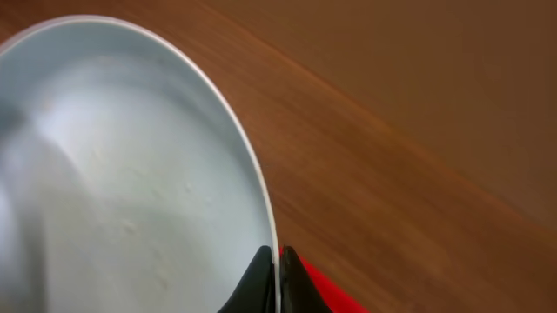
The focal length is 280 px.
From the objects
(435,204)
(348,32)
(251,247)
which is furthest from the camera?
(348,32)

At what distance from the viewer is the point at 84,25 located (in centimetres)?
12.6

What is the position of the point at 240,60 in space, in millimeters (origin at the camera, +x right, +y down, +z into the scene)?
(-56, -150, 445)

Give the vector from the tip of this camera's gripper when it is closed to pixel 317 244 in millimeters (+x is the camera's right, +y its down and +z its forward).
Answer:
(45, 62, 211)

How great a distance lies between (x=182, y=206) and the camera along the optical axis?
133 millimetres

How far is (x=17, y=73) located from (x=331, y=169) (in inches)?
12.19

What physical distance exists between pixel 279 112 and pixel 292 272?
1.124 feet

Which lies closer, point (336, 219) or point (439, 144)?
point (336, 219)

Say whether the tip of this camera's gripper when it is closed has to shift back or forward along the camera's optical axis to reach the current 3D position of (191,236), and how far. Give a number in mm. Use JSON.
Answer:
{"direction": "forward", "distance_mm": 36}

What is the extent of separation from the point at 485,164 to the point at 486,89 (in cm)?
10.4

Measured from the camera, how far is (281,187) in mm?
335

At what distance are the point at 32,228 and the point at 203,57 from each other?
1.094 ft

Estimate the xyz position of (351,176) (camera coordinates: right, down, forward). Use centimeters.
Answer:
(9.8, 2.8, 36.9)

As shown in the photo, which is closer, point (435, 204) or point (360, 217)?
point (360, 217)

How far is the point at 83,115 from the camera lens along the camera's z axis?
0.14 metres

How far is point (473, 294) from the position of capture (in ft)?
1.04

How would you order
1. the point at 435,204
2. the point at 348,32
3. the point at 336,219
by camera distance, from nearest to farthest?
the point at 336,219, the point at 435,204, the point at 348,32

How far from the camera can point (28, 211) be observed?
0.15 meters

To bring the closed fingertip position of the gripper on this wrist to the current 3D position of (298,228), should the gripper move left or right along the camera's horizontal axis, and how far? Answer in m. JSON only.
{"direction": "right", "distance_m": 0.025}

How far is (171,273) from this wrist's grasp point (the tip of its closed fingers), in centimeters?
6.8

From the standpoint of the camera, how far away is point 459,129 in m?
0.39

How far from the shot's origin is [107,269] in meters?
0.14

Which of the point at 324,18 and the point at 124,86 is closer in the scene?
the point at 124,86

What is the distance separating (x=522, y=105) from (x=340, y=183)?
24.9 cm

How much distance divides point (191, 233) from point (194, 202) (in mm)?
15

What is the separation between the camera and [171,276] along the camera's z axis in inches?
5.30

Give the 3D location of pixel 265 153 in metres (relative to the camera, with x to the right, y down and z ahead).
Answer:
(-0.014, -0.002, 0.356)
